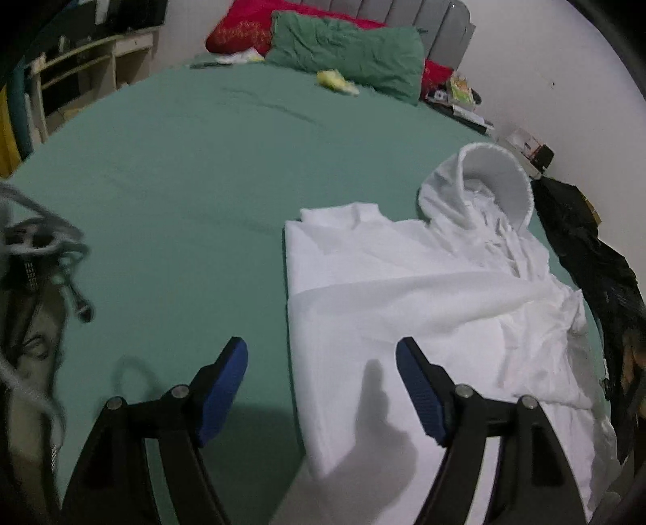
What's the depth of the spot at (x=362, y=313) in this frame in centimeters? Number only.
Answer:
16
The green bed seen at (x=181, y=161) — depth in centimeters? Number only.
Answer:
23
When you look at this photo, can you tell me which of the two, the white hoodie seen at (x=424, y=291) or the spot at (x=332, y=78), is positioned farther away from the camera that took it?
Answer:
spot at (x=332, y=78)
